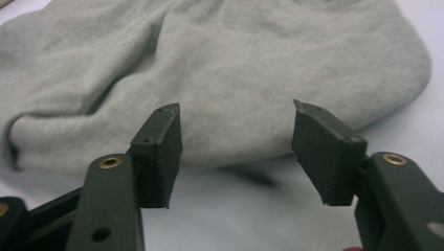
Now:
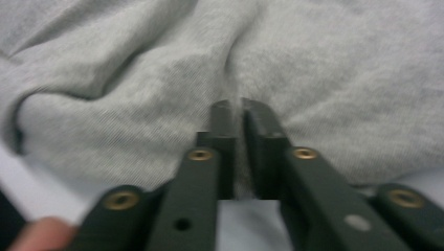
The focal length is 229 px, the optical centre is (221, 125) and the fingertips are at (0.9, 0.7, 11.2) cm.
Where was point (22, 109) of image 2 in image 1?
[13, 131]
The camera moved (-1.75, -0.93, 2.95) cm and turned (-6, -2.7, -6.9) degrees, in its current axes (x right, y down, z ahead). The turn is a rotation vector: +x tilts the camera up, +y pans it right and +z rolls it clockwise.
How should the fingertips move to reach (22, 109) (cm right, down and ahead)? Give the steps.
Same point in image 1: (13, 131)
Lens distortion: too large to triangulate
Depth ≈ 11.6 cm
Right of the camera = (x - centre x) · depth / focal length = (22 - 221) · 11.6 / 229 = -10.1 cm
Down from the camera = (y - centre y) · depth / focal length = (109 - 125) · 11.6 / 229 = -0.8 cm
Offset = (right, down, depth) - fingertips = (-10.1, -0.8, 11.6) - (0.9, 0.7, 11.2) = (-11.0, -1.5, 0.4) cm
Would the fingertips close on that exact spot? no
